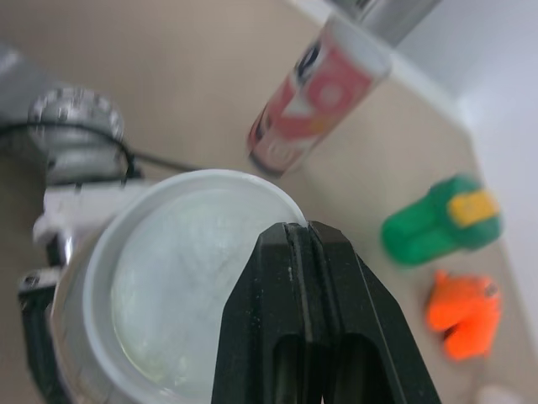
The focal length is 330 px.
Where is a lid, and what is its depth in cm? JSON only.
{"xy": [169, 261], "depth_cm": 10.5}
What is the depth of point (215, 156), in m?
0.333
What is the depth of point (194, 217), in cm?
10.9
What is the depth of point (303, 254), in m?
0.076
